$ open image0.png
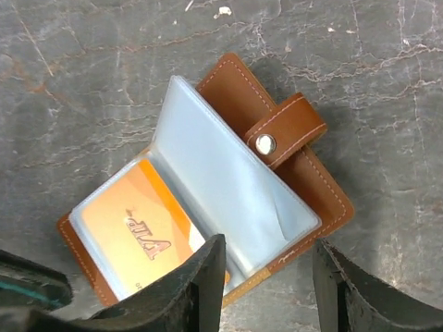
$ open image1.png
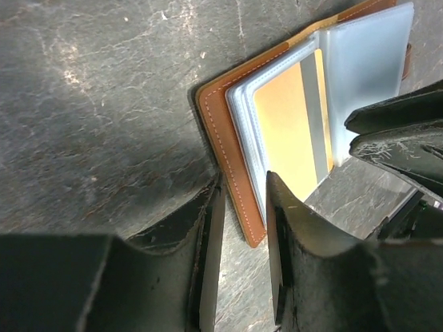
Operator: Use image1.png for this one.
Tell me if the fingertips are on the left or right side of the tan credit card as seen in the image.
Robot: left
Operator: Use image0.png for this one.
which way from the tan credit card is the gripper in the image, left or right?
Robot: right
